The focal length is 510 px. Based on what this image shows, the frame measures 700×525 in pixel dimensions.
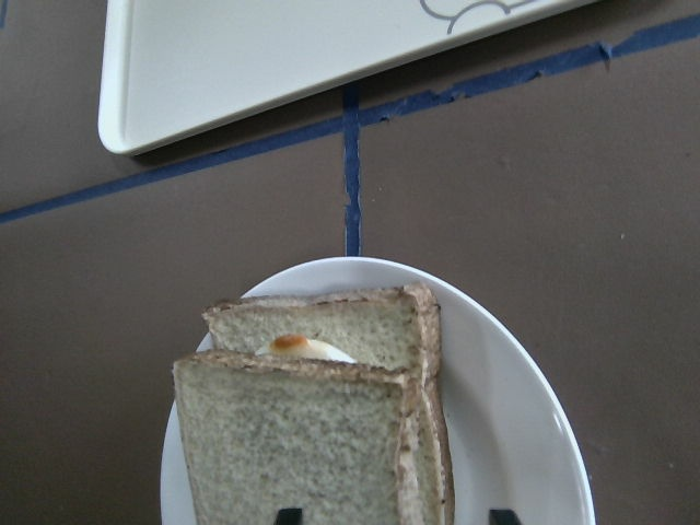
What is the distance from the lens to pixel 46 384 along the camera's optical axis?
0.370 m

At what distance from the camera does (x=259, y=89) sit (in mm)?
313

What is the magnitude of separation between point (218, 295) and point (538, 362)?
0.609 feet

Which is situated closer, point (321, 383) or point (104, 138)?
point (321, 383)

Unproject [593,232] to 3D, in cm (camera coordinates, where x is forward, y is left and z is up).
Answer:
(20.8, -10.0, 1.2)

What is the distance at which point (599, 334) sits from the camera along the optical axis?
0.201 metres

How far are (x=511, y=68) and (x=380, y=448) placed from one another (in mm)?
181

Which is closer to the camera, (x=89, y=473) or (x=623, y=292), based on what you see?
(x=623, y=292)

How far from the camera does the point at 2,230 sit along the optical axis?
43.4 centimetres

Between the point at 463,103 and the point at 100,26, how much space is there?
332 mm

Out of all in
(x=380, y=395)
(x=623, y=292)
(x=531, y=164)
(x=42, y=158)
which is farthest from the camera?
(x=42, y=158)

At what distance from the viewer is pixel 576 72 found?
22.4cm

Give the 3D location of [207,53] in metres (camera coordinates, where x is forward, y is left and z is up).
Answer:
(0.351, 0.100, 0.144)

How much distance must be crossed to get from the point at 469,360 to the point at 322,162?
14.2cm

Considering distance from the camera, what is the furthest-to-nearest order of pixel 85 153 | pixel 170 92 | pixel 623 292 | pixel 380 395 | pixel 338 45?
pixel 85 153
pixel 170 92
pixel 338 45
pixel 623 292
pixel 380 395

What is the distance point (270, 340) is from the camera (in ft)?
0.726

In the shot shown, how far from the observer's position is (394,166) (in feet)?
0.856

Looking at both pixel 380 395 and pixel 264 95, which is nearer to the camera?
pixel 380 395

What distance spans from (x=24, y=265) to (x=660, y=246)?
0.439 meters

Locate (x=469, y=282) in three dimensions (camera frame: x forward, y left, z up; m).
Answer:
(0.230, -0.054, -0.010)

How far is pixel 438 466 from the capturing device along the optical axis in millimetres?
185

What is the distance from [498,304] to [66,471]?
12.26 inches

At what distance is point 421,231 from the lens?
0.247 meters
